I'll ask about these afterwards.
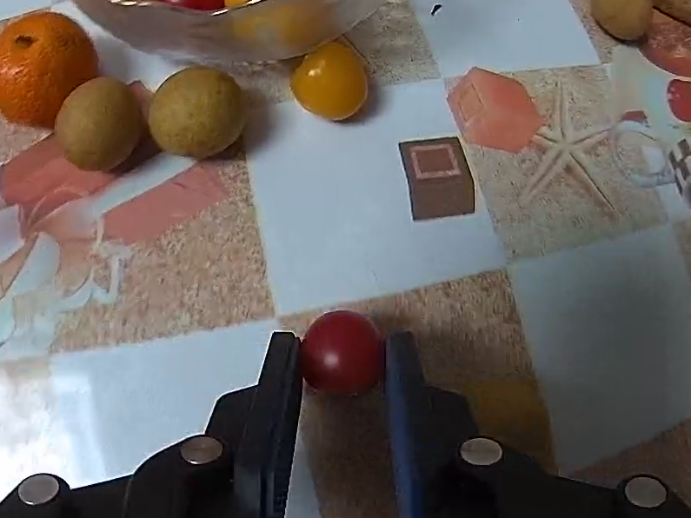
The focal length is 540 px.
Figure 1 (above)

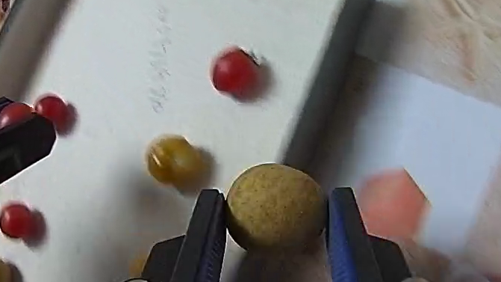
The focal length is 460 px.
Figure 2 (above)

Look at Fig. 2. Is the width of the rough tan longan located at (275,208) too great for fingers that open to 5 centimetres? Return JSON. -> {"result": false}
